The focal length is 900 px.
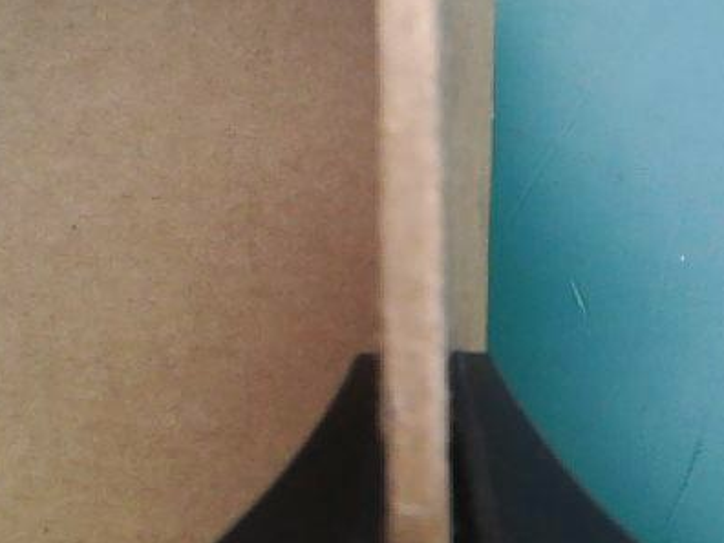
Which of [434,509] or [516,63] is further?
[516,63]

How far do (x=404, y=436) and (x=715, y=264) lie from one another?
0.622 feet

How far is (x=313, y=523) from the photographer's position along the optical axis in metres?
0.081

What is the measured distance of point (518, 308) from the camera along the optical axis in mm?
265

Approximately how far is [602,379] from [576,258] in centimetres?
3.5

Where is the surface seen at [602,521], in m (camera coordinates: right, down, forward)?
(0.021, 0.022, 0.082)

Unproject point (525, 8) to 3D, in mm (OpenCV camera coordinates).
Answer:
(48, -78, 259)

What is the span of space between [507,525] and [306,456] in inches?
0.89

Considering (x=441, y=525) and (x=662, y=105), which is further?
(x=662, y=105)

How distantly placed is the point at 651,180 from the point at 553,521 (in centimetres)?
19.2

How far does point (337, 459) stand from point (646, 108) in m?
0.193

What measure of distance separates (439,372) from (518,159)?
182 mm

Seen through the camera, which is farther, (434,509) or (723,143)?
(723,143)

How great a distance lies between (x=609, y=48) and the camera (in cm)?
25.5

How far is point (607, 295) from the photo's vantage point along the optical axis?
25.9 cm

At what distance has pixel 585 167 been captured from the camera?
25.8cm

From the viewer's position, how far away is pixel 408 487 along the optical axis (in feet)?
0.296

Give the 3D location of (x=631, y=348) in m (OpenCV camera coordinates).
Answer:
(0.077, 0.022, 0.259)

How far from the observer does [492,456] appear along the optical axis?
0.093 metres

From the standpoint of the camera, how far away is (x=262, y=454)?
0.191 metres

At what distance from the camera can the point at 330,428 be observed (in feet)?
0.325
